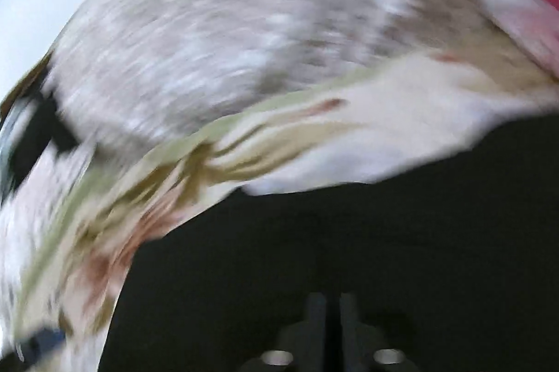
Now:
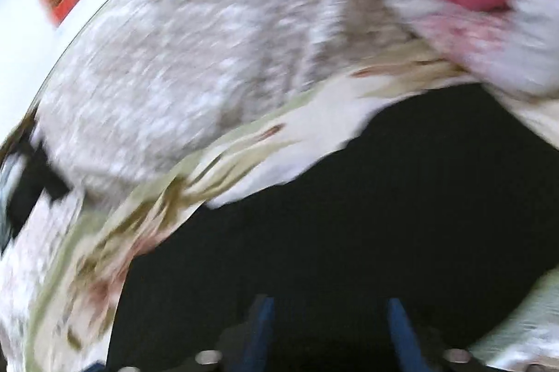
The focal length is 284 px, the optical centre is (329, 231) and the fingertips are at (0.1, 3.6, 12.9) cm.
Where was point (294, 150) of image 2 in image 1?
[364, 137]
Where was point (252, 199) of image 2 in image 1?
[313, 194]
